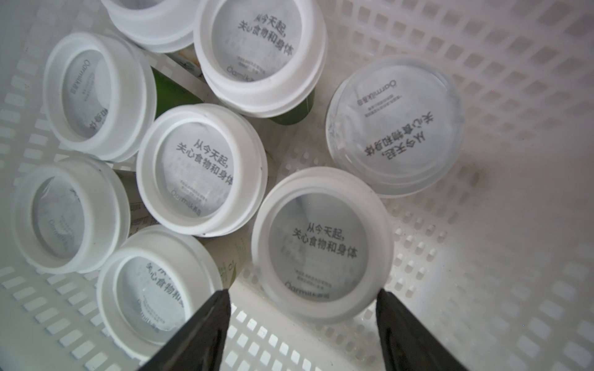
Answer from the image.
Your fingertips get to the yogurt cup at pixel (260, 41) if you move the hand two centimetres left, ten centimetres up and seven centimetres forward.
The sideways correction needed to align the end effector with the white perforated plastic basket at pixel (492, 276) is twelve centimetres right.
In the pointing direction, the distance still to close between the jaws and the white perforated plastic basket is three centimetres.
